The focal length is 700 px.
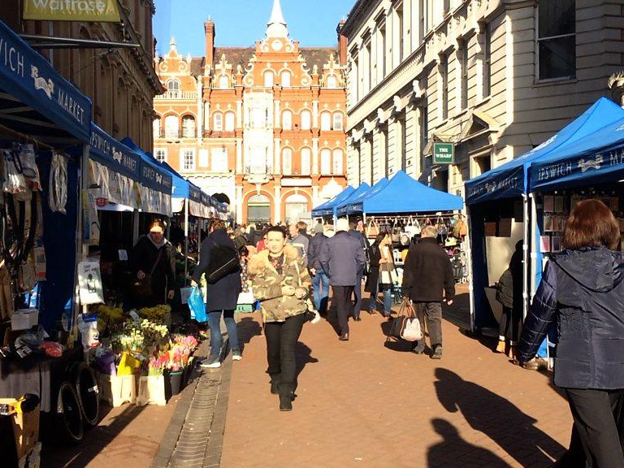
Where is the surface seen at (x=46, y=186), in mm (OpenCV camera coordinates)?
(-2476, -444, 6549)

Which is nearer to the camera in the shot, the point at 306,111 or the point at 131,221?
the point at 131,221

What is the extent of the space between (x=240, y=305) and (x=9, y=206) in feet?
31.8

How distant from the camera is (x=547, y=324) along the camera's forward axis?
420cm

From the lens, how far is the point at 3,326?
5.56 metres

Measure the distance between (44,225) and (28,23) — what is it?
8489 millimetres

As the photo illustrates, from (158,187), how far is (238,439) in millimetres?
6453

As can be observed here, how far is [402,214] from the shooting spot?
19909mm

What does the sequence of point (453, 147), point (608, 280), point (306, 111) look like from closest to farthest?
1. point (608, 280)
2. point (453, 147)
3. point (306, 111)

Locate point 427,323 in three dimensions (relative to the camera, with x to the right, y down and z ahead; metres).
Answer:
(1.62, 1.25, 9.84)

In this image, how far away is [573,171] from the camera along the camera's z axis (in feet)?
24.2

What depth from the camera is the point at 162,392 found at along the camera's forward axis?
23.8 ft

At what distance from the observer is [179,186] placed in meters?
14.5

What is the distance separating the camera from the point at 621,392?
411 centimetres

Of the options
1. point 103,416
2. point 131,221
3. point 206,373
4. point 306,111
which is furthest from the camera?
point 306,111

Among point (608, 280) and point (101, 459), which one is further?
point (101, 459)

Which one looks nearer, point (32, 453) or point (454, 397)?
point (32, 453)

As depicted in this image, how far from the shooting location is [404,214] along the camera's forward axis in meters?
19.9

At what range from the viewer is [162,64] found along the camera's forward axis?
6216 centimetres

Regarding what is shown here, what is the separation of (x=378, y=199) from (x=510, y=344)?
8.03 metres

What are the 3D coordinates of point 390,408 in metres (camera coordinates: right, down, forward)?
(0.77, 1.71, 6.92)

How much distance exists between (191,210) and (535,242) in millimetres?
9199

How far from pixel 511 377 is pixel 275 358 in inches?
113
